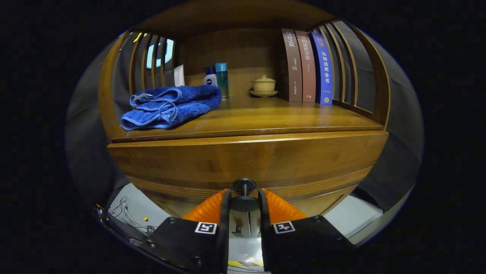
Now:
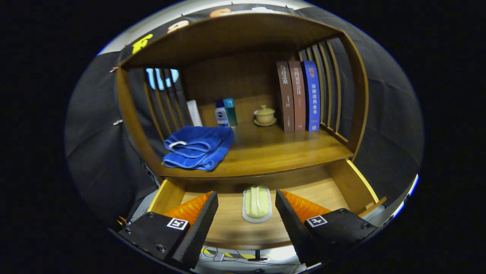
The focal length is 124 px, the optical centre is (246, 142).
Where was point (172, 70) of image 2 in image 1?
[168, 40]
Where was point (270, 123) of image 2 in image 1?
[271, 93]
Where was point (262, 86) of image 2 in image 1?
[263, 59]
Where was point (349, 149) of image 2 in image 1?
[376, 121]
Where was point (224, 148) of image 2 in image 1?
[203, 105]
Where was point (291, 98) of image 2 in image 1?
[298, 62]
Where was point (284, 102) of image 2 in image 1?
[291, 65]
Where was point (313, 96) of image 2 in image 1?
[325, 64]
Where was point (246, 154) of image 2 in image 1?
[234, 113]
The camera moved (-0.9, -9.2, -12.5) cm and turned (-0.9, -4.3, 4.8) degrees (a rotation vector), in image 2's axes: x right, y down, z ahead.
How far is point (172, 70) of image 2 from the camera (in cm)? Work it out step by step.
Match in image 1: (168, 40)
Lens distortion: too large to triangulate
Estimated depth: about 36.2 cm
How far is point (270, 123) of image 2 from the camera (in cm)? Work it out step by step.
Match in image 1: (271, 93)
Lens distortion: too large to triangulate
Estimated depth: about 45.9 cm
